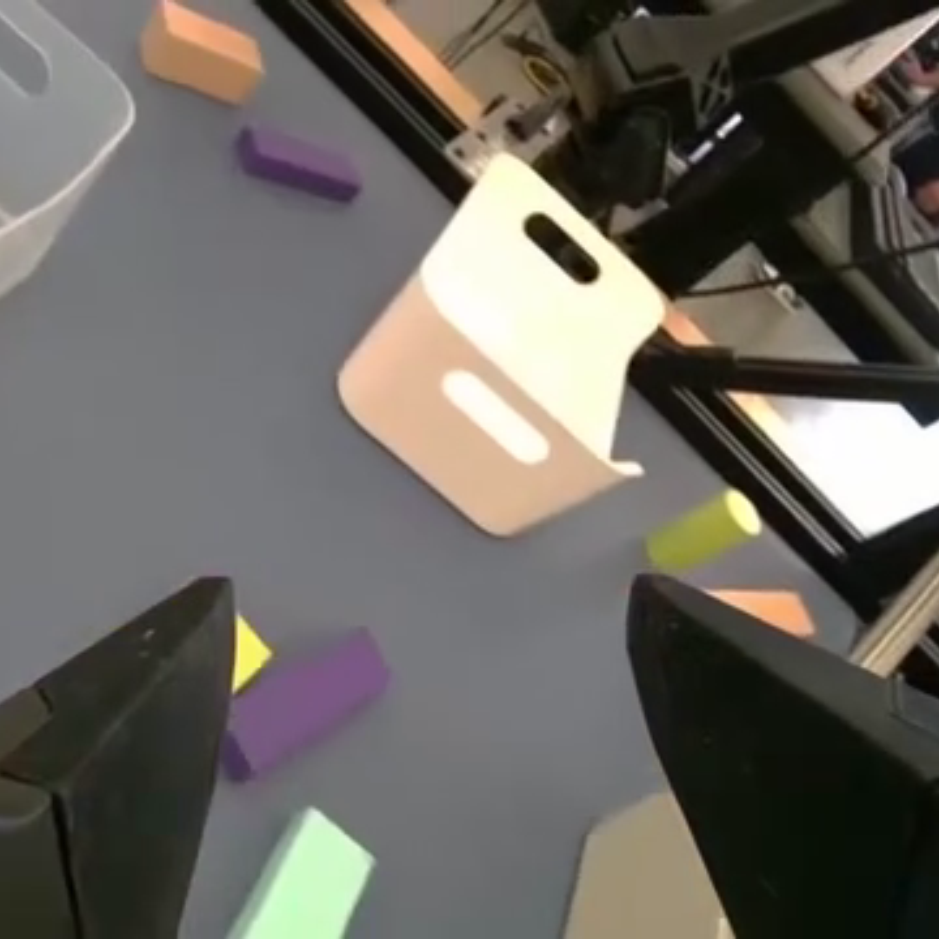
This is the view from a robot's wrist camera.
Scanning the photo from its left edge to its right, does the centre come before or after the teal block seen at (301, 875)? after
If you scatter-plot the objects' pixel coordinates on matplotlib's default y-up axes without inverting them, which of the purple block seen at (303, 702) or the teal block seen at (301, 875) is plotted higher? the teal block
